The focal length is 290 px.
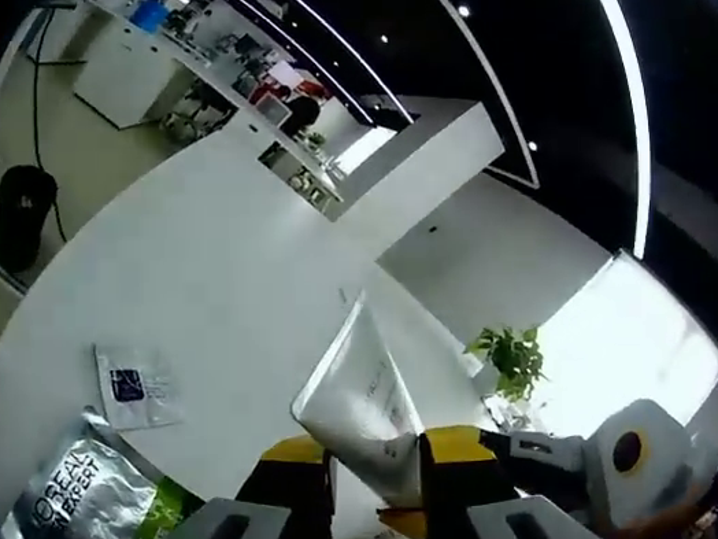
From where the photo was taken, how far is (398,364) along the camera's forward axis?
1.896ft

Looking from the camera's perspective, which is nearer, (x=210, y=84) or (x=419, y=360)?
(x=419, y=360)

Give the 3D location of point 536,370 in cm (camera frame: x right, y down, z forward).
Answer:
(78.5, 43.3, 104.9)

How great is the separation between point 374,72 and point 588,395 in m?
5.035

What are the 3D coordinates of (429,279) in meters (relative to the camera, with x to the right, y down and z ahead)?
(0.796, 0.103, 3.211)

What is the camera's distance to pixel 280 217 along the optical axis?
67.0cm

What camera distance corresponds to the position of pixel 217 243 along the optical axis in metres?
0.362

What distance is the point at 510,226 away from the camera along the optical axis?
2918 mm

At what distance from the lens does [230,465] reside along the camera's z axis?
0.154 meters

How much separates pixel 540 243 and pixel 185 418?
10.482ft

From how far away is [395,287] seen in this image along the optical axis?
1229mm

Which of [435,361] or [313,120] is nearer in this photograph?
[435,361]

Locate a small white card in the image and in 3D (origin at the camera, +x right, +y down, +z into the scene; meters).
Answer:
[134,390], at (-0.151, 0.074, 0.137)

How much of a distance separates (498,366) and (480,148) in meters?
2.417

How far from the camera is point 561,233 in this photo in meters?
2.504

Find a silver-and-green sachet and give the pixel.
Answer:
[80,497]

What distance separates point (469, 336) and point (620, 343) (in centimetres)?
150.8

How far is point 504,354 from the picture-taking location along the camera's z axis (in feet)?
3.557
